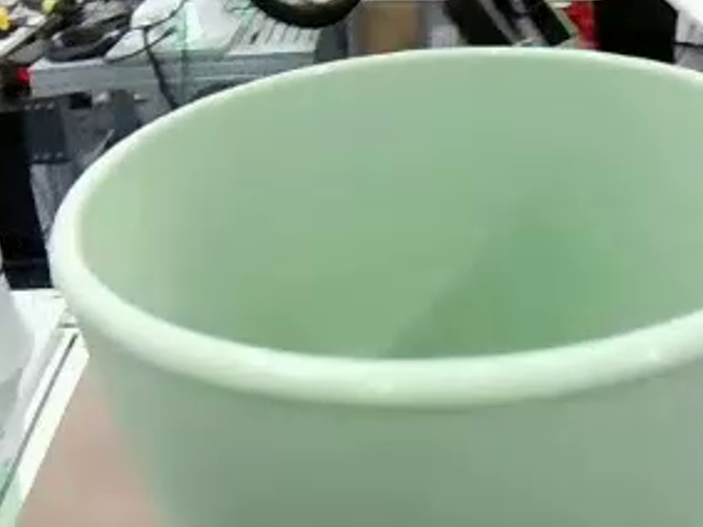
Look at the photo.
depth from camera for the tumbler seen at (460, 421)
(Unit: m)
0.059 meters
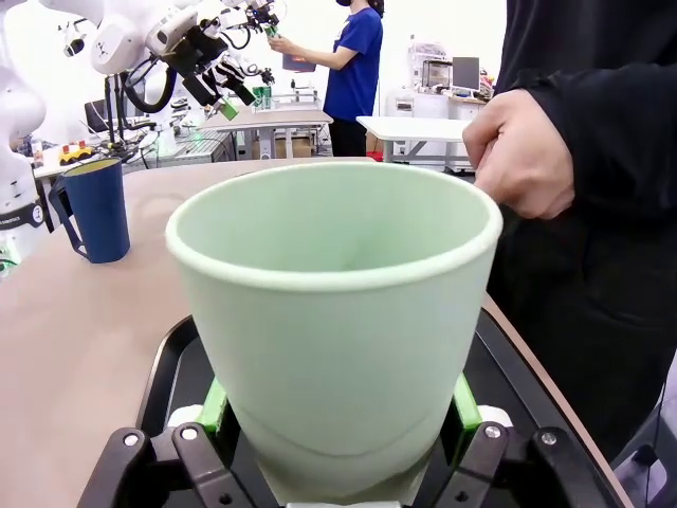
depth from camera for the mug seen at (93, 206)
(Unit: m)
0.372 meters
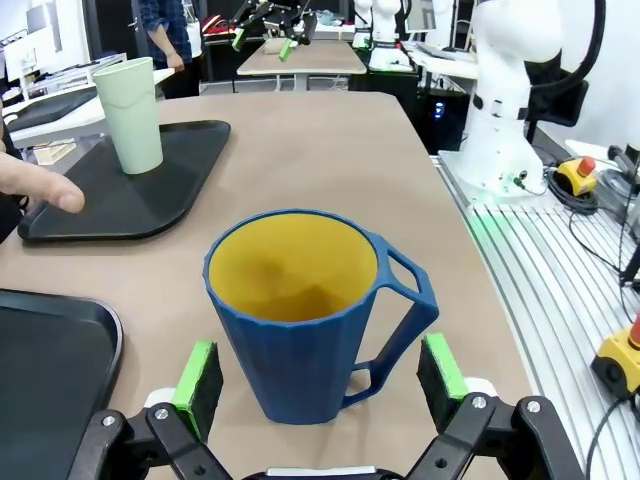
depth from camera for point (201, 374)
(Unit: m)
0.111 meters
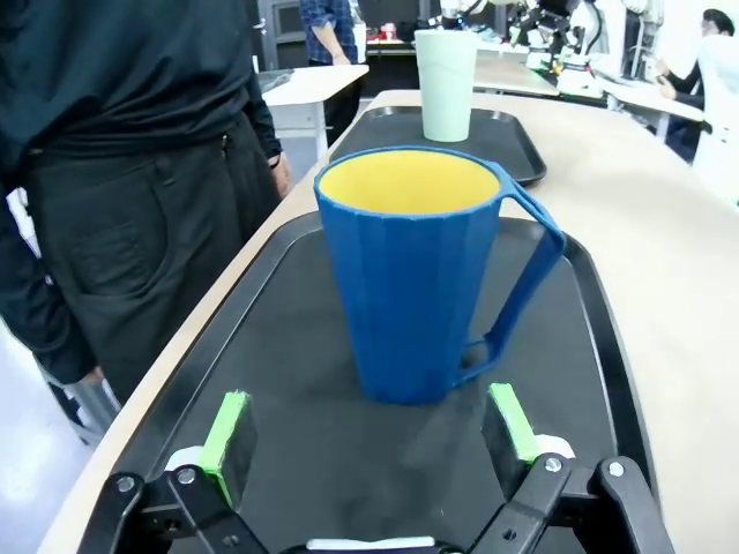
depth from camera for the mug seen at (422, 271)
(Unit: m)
0.157 meters
